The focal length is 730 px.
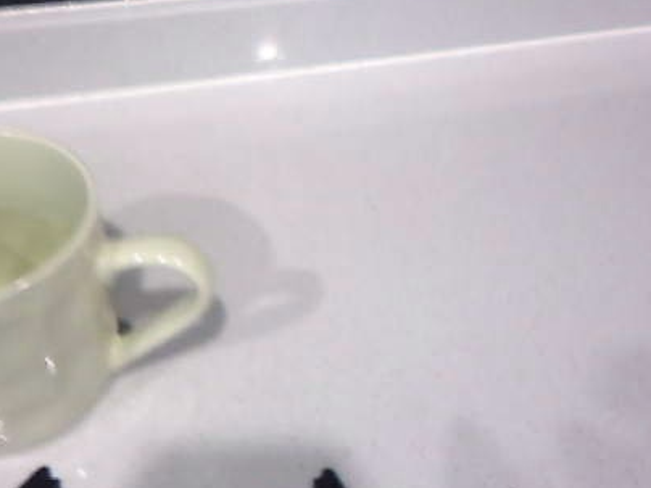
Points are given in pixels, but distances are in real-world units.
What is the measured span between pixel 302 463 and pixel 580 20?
37.8cm

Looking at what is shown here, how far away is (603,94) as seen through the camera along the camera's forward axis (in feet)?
1.558

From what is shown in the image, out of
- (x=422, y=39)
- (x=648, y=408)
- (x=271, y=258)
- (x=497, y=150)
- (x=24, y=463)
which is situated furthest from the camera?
(x=422, y=39)

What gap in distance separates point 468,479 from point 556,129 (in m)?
0.240

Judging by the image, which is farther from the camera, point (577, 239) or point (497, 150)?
point (497, 150)

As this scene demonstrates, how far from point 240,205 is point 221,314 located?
7.4 cm

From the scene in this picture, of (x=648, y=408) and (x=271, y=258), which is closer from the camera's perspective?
(x=648, y=408)

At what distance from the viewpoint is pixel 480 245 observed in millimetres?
367

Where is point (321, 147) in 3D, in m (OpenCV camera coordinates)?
(-0.002, -0.055, 0.415)

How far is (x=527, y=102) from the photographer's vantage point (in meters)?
0.463

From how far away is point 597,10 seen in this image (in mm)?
510

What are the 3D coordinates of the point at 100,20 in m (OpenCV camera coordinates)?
(-0.127, -0.127, 0.402)

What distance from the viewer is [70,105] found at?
1.399 ft

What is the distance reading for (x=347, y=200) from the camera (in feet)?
1.261

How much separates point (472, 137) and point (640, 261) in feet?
0.376

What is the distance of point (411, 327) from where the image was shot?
326 millimetres

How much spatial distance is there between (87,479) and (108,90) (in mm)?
251

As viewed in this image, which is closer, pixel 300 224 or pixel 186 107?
pixel 300 224

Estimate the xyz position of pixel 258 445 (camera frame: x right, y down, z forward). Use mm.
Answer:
(-25, 76, 279)

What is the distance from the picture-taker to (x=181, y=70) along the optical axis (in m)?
0.439

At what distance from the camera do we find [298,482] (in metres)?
0.271

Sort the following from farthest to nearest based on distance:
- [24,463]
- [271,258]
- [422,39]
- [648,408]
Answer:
1. [422,39]
2. [271,258]
3. [648,408]
4. [24,463]

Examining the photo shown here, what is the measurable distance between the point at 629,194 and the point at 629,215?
1.8cm
